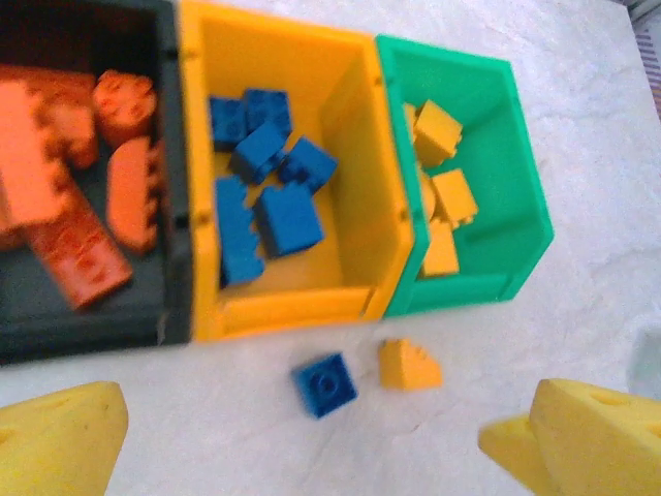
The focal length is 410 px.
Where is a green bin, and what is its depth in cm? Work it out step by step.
Position in the image: (516, 196)
Opposite edges: (462, 53), (470, 304)
Size in the image = sqrt((470 - 462)^2 + (304 - 53)^2) = 251 px
True size ≈ 18.2 cm
Depth = focal length * true size / size in the image = 410 * 18.2 / 251 = 29.7 cm
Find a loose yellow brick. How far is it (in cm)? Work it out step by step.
Position in the image: (410, 365)
Opposite edges: (379, 365), (439, 365)
Size in the image = 439 - 379 = 60 px
True size ≈ 4.2 cm
Depth = focal length * true size / size in the image = 410 * 4.2 / 60 = 28.7 cm
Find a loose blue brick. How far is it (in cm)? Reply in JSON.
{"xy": [323, 385], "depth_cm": 26.0}
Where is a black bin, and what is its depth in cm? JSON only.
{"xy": [179, 207], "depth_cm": 18.8}
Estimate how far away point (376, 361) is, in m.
0.296
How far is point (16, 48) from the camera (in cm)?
21.8
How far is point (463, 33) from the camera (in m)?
0.417
